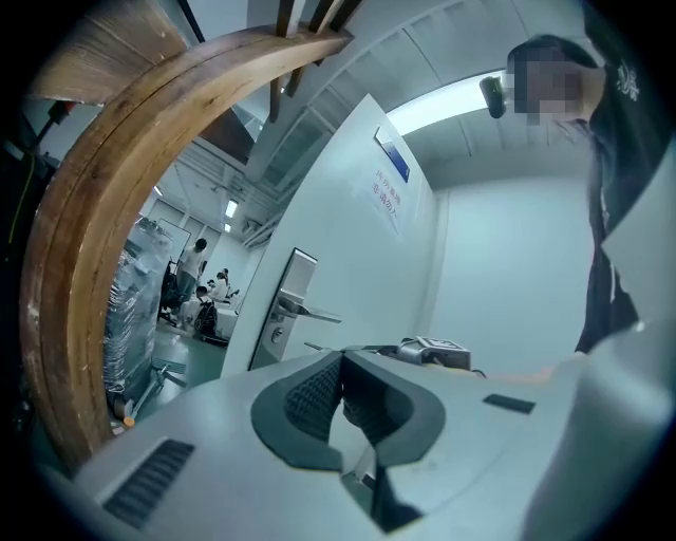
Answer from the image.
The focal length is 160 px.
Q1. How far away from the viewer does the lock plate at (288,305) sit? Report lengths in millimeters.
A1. 373

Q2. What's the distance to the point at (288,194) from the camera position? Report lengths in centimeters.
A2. 234.9

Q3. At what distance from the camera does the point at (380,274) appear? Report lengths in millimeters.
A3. 605

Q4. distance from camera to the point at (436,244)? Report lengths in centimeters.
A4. 97.2

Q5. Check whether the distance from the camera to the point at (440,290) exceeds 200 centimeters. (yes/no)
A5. No.

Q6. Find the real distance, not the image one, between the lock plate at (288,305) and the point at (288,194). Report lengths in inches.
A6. 97.1

